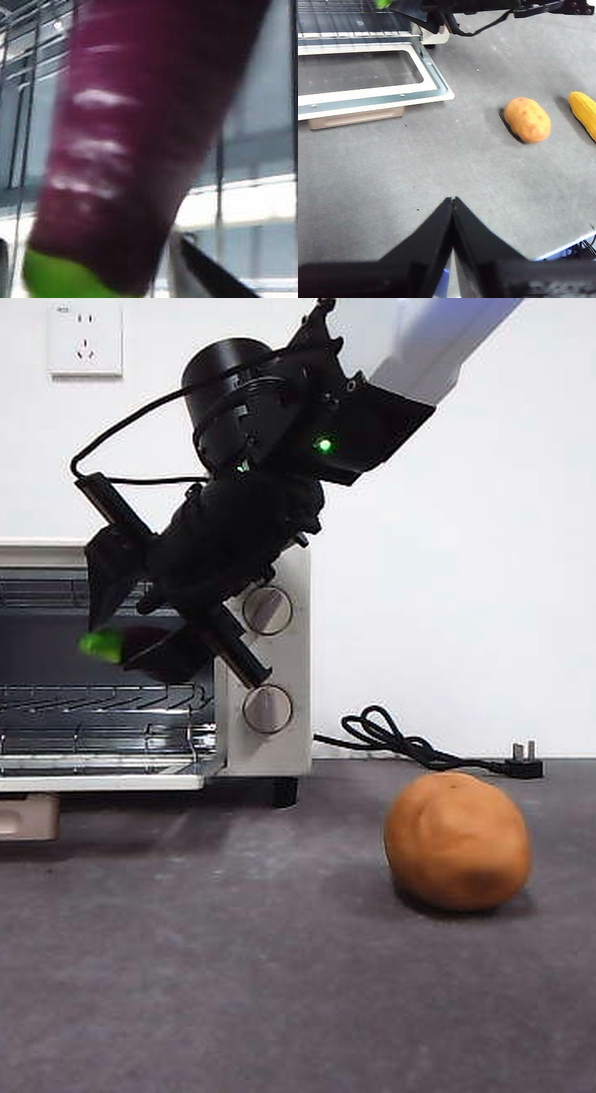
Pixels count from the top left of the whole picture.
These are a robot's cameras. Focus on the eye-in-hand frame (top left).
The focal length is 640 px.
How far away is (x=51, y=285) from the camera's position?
0.392 ft

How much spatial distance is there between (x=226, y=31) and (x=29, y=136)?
0.24 meters

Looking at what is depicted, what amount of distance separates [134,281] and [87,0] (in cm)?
5.5

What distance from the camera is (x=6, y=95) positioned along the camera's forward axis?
0.35m

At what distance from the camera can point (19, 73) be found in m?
0.35

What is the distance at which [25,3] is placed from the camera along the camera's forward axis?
1.117 feet

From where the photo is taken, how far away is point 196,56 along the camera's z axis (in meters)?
0.12

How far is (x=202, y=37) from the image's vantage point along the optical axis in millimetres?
115

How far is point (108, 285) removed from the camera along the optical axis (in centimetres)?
11.9

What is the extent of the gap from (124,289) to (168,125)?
0.03m

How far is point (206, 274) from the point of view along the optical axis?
0.375ft

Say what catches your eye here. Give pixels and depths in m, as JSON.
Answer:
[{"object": "dark purple eggplant", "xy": [161, 61], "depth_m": 0.115}]

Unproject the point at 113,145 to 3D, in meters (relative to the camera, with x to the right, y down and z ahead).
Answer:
(-0.007, -0.001, 0.116)

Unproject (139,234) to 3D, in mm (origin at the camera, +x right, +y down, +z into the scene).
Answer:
(-2, 16, 120)
